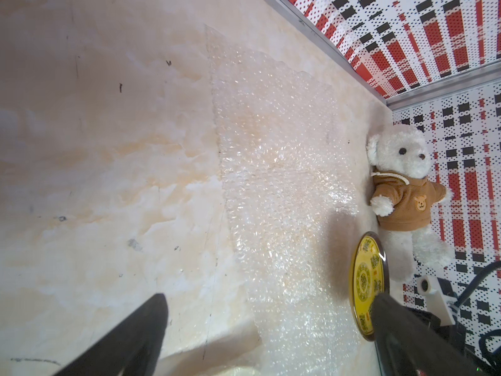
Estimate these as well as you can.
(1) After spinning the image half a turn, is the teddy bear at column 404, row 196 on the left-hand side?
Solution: Yes
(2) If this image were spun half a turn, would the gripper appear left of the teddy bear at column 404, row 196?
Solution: No
